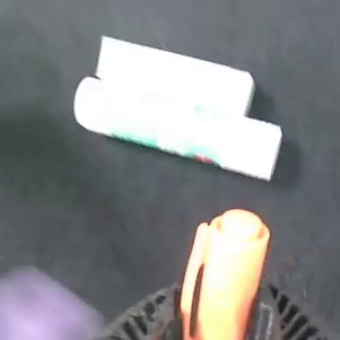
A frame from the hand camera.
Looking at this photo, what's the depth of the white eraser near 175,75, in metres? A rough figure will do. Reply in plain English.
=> From the viewpoint of this photo, the white eraser near 175,75 is 0.22 metres away.
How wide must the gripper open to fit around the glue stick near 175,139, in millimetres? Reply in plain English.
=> To grasp the glue stick near 175,139, the gripper must open about 21 millimetres.
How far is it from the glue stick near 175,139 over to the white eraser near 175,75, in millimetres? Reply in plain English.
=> Measured in 3D, the distance from the glue stick near 175,139 to the white eraser near 175,75 is 28 millimetres.
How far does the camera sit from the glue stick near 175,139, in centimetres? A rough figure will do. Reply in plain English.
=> The distance from the camera to the glue stick near 175,139 is 22 centimetres.
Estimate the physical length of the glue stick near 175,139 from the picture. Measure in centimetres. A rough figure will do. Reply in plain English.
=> The maximum extent of the glue stick near 175,139 is roughly 9 centimetres.
